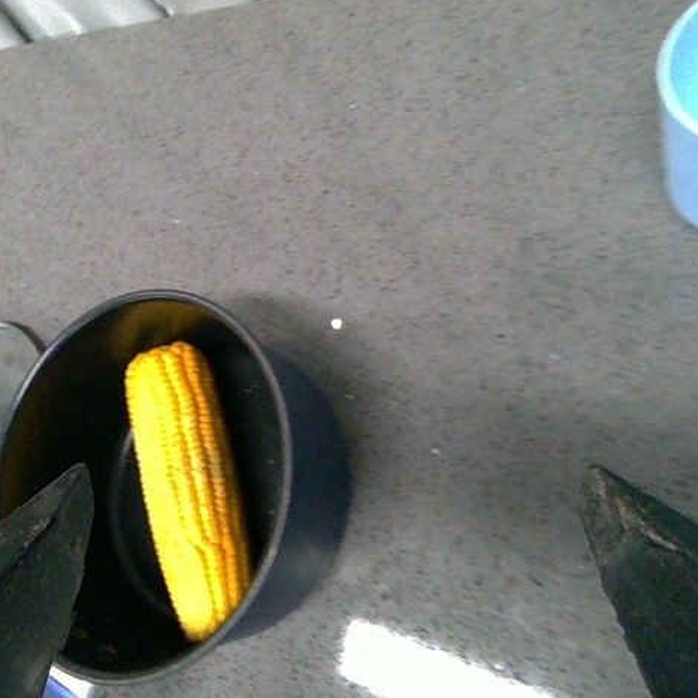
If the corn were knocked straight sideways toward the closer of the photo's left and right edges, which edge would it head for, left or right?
left
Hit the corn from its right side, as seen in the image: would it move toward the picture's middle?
no
